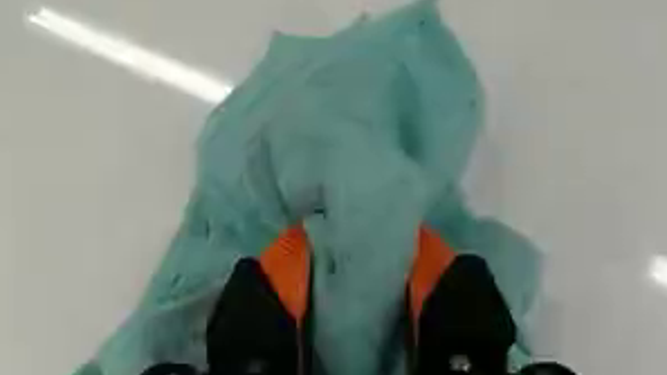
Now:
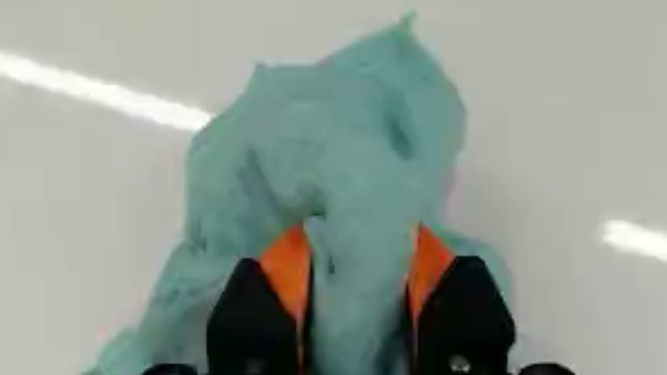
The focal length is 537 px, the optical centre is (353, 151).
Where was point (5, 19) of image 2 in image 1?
[132, 24]
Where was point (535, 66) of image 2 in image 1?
out of view
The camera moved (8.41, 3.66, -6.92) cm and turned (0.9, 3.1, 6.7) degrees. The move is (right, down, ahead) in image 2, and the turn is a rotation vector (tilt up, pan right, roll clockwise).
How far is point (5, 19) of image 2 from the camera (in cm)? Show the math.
Match in image 1: (132, 24)
Lens distortion: small
Corrected for the turn = (132, 24) rotated by (-0.9, -3.1, -6.7) degrees = (85, 59)
Parallax in x = 85 - 5 = 80 px
Pixels from centre = 85 - 353 = -268 px
Depth = (focal length * move right - pixels from centre * move ahead) / parallax = (537 * 8.41 - (-268) * (-6.92)) / 80 = (4516.17 - 1854.56) / 80 = 2661.61 / 80 = 33.3 cm
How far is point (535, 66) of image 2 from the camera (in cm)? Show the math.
Match in image 1: out of view, so can't triangulate
Depth ~ 30.8 cm
